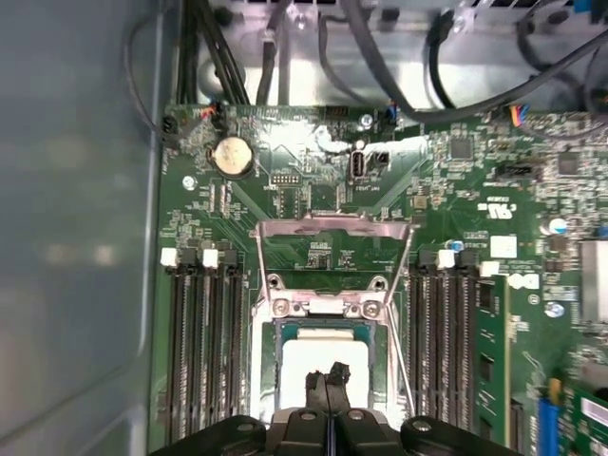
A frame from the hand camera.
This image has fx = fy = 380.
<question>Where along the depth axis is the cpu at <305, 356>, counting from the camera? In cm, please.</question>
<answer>approximately 18.9cm</answer>
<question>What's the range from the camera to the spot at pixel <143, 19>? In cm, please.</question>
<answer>approximately 18.0cm</answer>
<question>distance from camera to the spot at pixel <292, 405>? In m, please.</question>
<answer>approximately 0.188m</answer>
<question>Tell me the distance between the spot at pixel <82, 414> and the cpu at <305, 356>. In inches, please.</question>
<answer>approximately 3.9in</answer>
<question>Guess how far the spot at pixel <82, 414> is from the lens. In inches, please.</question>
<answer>approximately 5.5in</answer>
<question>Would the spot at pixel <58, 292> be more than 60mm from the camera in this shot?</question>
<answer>yes</answer>
